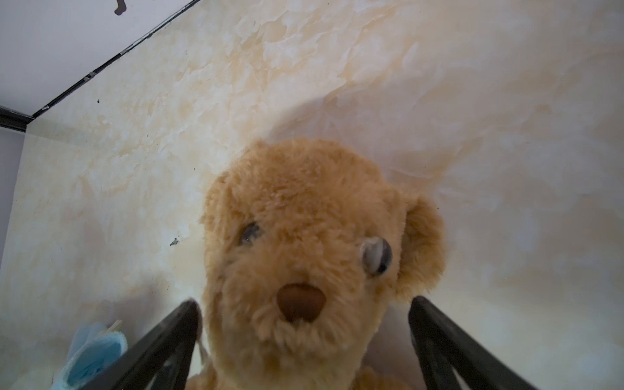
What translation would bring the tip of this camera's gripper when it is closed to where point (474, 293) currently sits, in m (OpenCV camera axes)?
(0.102, 0.009, 0.033)

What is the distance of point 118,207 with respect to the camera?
0.298 m

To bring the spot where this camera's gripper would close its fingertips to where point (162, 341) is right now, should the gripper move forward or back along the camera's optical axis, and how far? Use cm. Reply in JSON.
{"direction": "back", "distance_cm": 2.2}

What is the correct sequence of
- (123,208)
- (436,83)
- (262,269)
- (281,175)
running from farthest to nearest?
(123,208)
(436,83)
(281,175)
(262,269)

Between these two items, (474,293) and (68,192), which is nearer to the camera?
(474,293)

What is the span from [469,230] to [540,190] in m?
0.041

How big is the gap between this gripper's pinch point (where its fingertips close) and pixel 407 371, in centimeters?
9.7

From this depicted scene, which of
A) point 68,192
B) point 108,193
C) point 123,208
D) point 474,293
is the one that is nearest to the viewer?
point 474,293

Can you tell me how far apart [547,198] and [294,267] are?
147 mm

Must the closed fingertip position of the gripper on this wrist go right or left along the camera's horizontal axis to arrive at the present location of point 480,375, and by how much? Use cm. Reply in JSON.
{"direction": "right", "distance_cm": 4.9}

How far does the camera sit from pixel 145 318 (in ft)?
0.794

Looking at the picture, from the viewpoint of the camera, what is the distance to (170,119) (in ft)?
0.915

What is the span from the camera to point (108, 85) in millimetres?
368

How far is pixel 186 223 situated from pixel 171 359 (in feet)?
0.582

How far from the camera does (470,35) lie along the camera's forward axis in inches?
5.86

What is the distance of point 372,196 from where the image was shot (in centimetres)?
10.1

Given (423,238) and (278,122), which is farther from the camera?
(278,122)

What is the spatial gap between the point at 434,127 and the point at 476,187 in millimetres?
44

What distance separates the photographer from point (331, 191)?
95 mm

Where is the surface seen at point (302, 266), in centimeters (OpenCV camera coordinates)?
(0.0, 2.6, 7.4)

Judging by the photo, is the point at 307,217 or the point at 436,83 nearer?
the point at 307,217

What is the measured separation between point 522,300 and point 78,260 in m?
0.495

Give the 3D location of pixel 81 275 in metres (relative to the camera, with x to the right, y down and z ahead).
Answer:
(-0.315, 0.122, 0.312)

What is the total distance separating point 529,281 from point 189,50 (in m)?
0.381

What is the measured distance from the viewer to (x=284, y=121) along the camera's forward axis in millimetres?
203

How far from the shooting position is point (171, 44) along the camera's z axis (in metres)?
0.305

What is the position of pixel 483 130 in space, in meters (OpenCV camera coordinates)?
(0.114, -0.032, 0.138)
